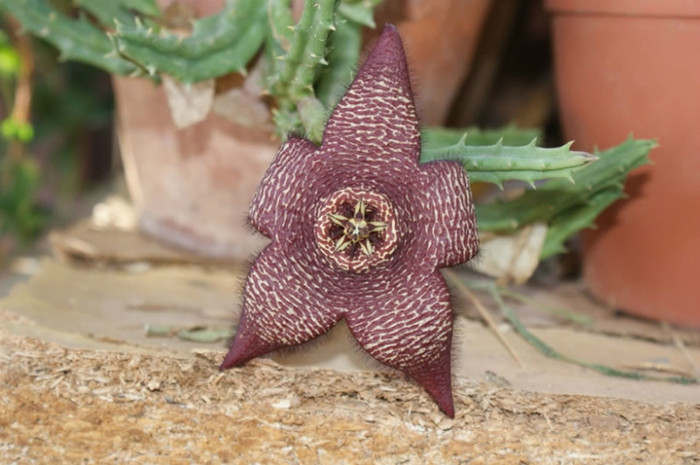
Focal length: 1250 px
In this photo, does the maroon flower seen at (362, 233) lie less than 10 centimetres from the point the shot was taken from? no
